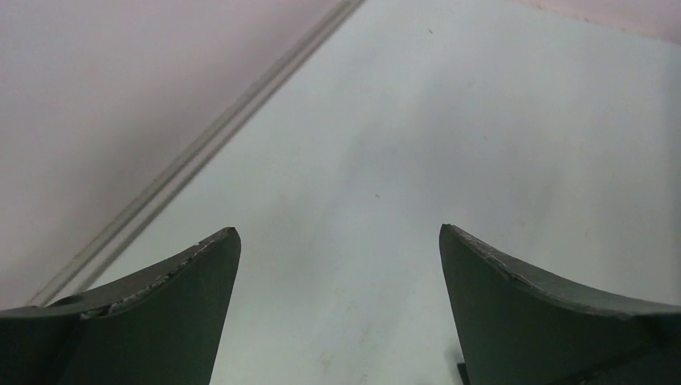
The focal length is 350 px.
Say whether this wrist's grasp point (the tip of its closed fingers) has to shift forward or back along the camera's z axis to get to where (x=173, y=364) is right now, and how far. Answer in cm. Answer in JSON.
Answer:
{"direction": "back", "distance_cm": 5.8}

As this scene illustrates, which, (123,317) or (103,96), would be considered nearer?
(123,317)

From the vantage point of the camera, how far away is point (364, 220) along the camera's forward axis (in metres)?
0.27

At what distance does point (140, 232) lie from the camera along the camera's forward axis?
0.877 feet

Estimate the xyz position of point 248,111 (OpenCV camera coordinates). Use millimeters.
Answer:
(-94, -81, 344)

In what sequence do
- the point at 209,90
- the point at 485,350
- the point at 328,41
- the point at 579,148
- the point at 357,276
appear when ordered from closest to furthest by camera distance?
the point at 485,350
the point at 357,276
the point at 579,148
the point at 209,90
the point at 328,41

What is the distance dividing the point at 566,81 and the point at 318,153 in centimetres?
27.0

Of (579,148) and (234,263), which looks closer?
(234,263)

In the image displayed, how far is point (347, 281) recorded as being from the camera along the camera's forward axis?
24.4 cm

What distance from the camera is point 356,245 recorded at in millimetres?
259

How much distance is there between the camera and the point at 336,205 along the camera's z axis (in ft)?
0.91

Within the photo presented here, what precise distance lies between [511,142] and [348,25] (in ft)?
0.77

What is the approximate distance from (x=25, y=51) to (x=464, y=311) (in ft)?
0.93

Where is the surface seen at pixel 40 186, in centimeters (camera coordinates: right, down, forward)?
(-22.4, -0.5, 25.3)

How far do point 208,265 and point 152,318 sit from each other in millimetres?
34

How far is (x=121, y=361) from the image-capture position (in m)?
0.07

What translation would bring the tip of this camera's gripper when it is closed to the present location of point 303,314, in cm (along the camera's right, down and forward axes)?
(-2.5, 6.3, 8.3)

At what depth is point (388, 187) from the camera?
286mm

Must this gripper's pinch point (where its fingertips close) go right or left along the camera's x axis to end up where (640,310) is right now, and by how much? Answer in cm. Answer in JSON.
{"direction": "right", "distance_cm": 5.3}

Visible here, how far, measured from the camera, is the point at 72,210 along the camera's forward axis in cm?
27.9

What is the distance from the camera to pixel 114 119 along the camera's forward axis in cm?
27.8

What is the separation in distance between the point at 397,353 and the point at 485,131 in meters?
0.21

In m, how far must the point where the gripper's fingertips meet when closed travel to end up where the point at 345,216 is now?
0.12

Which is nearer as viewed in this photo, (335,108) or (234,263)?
(234,263)

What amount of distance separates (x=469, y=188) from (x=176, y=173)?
0.26m

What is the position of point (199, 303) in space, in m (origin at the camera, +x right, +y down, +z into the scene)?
(-0.045, 0.035, 0.108)

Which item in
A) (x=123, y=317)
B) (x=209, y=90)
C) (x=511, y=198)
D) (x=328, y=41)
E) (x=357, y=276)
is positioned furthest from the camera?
(x=328, y=41)
